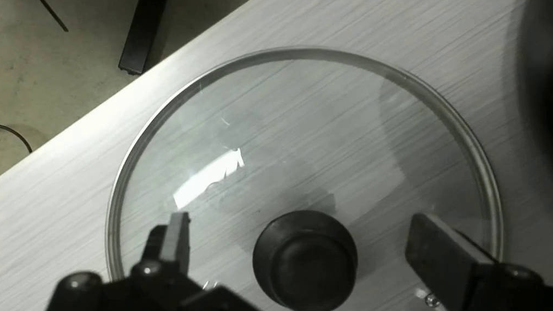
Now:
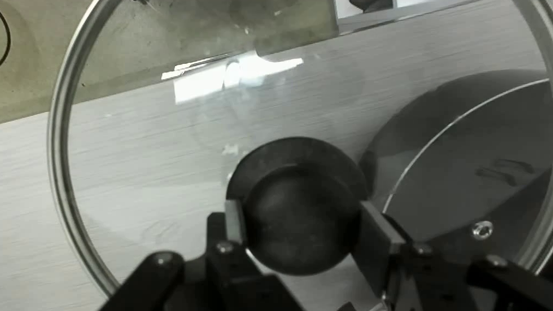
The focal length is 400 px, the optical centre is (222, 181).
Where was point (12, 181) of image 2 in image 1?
[30, 260]
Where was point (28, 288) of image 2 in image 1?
out of view
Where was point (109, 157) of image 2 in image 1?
[151, 177]
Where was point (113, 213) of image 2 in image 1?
hidden
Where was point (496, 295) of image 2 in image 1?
on the gripper
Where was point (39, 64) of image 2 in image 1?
hidden
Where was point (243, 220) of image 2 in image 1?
on the gripper
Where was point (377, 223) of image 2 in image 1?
on the gripper
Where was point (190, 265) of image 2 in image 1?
on the gripper
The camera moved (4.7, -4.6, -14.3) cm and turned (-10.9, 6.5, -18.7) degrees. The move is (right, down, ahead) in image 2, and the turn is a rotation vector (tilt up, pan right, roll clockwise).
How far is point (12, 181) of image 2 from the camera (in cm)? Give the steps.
Same point in image 1: (30, 260)
Lens distortion: small
Without the rotation = (30, 260) rotated by (10.9, -6.5, 18.7) degrees = (-32, 110)
Parallax in y = 110 − 181 = -71 px
Pixels from centre = 110 − 181 = -71 px
Depth = (focal length × move down − pixels from centre × move ahead) / parallax = (400 × (-4.6) − (-71) × (-14.3)) / (-71) = (-1840 − 1015.3) / (-71) = -2855.3 / (-71) = 40.2 cm
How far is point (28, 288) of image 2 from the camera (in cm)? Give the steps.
Same point in image 1: out of view, so can't triangulate
Estimated depth ≈ 44.7 cm
